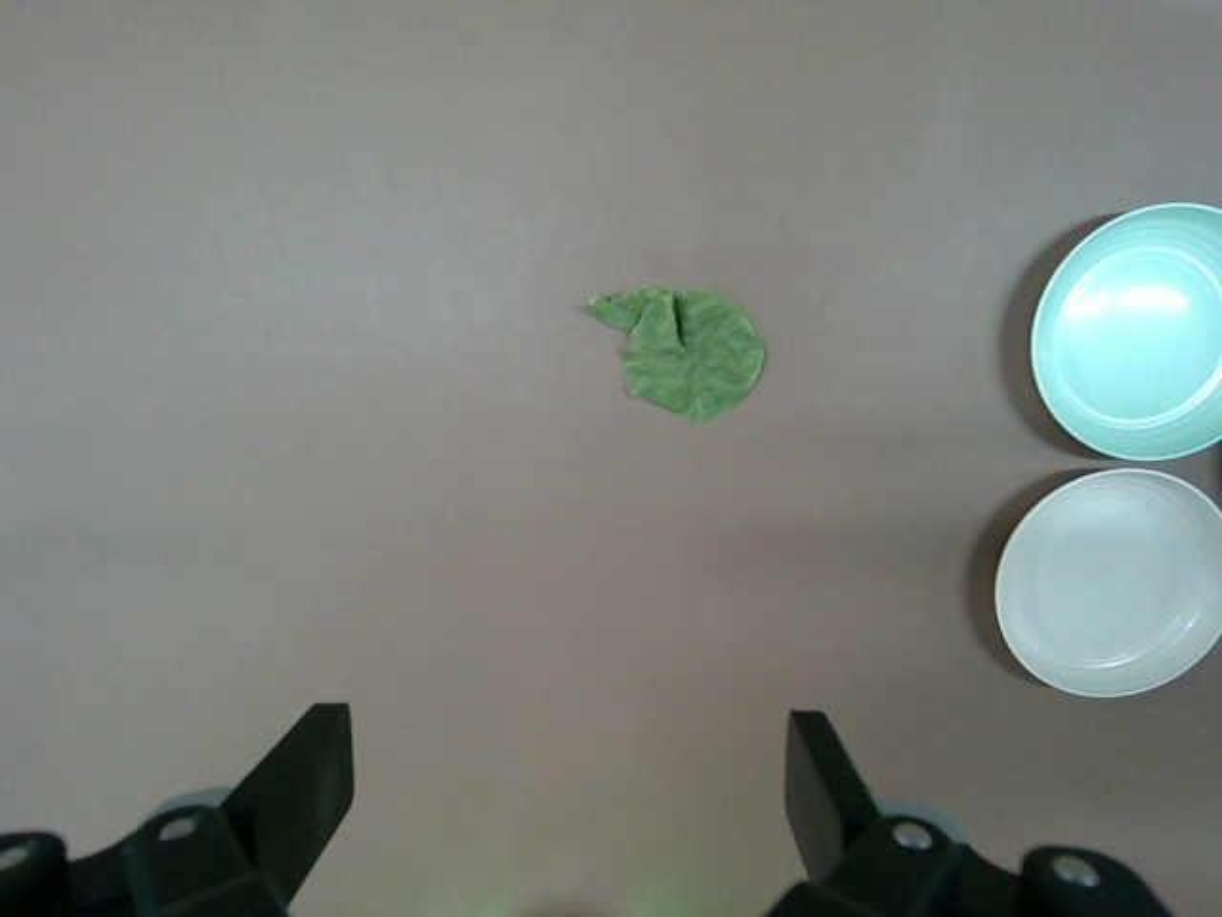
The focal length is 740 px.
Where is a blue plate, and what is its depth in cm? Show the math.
Position in the image: (1127, 335)
Edge pixels: (1126, 214), (1126, 457)
Span in the image = 457 - 214 = 243 px
Actual span ≈ 18.9 cm
Distance from the camera = focal length · actual span / span in the image = 740 · 18.9 / 243 = 57.6 cm
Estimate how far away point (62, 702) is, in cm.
67.7
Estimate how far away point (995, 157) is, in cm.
57.8
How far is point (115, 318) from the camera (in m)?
0.62
